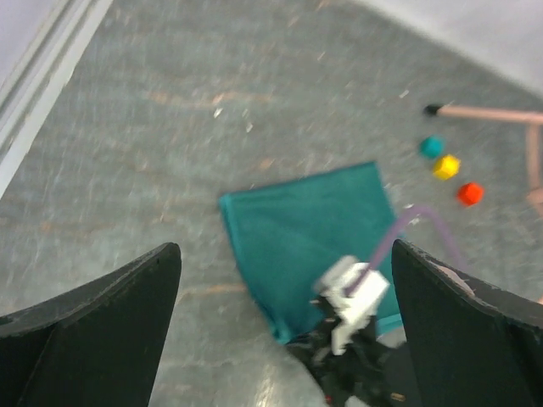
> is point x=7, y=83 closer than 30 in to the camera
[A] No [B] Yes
[B] Yes
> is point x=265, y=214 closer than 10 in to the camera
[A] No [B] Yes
[A] No
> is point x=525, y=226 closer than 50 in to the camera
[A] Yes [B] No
[A] Yes
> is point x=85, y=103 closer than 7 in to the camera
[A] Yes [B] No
[B] No
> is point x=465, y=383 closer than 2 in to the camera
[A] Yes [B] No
[B] No
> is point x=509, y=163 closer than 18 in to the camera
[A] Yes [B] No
[B] No
